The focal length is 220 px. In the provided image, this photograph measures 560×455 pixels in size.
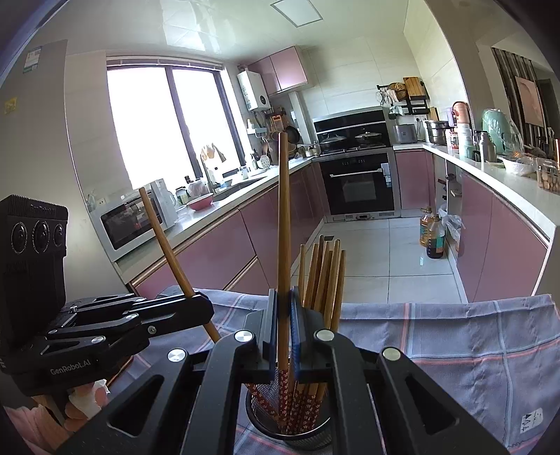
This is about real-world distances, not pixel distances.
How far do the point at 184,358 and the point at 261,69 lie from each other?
10.089 feet

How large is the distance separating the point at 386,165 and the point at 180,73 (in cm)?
231.6

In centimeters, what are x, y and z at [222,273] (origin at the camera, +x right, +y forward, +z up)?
(-30.1, 106.1, -16.1)

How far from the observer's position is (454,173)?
1091 mm

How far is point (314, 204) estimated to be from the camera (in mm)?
2383

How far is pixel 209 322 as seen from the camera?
119mm

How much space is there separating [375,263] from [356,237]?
0.509m

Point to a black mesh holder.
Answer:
(291,432)

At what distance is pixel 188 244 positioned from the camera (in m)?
0.883

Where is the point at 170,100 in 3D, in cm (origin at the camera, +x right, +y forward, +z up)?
(-98.5, 142.9, 126.6)

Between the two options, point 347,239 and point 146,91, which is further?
point 347,239

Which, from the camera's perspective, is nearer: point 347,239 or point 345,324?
point 345,324

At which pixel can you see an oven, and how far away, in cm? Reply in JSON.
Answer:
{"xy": [361, 182], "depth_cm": 215.6}

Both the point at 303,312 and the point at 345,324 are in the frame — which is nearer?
the point at 303,312

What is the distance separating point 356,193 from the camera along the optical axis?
223.5 cm

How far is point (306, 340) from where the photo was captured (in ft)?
0.265

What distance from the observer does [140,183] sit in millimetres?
1257

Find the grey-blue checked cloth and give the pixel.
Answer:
[455, 343]

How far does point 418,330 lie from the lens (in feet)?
0.819

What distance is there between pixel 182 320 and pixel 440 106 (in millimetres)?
2609
